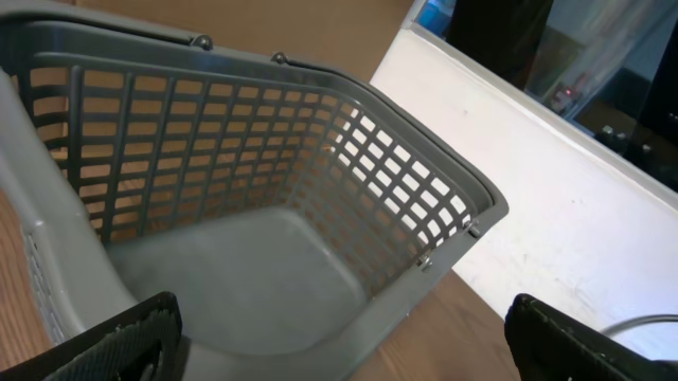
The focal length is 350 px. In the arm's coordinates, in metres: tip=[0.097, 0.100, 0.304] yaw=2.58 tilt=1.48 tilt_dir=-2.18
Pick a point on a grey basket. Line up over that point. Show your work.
Grey basket: pixel (265, 159)
Spot straight below the gripper: below the picture
Error right in the picture ≈ -0.028 m
Error up in the picture ≈ 0.372 m
Picture right, in the arm's axes = (cos(yaw), sin(yaw)) = (cos(2.58), sin(2.58)) = (-0.846, 0.533)
Picture up, in the arm's axes = (-sin(yaw), cos(yaw)) = (-0.533, -0.846)
Move = error right * picture right + error up * picture up = -0.028 * (-0.846, 0.533) + 0.372 * (-0.533, -0.846) = (-0.175, -0.330) m
New position = tip + move = (0.097, 0.100) + (-0.175, -0.330) = (-0.078, -0.230) m
Distance to move = sqrt((-0.175)^2 + (-0.330)^2) = 0.374 m
Lined up before moving (within 0.02 m)? 0.374 >= 0.02, so no
